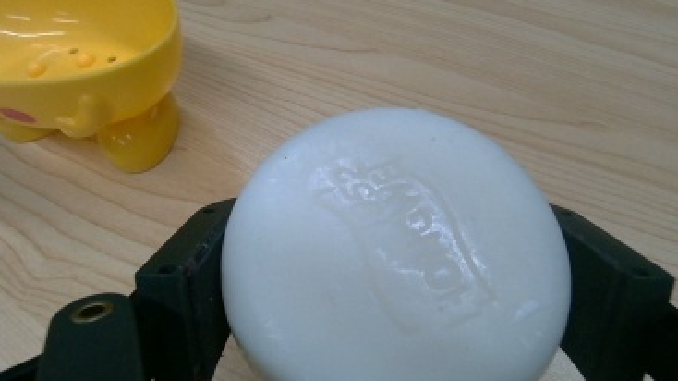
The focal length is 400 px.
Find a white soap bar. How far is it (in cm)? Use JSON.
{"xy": [396, 263], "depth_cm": 6.9}
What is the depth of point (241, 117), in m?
0.19
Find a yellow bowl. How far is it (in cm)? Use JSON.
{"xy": [71, 50], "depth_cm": 18.0}
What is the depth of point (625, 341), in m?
0.07
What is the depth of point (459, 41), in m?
0.21
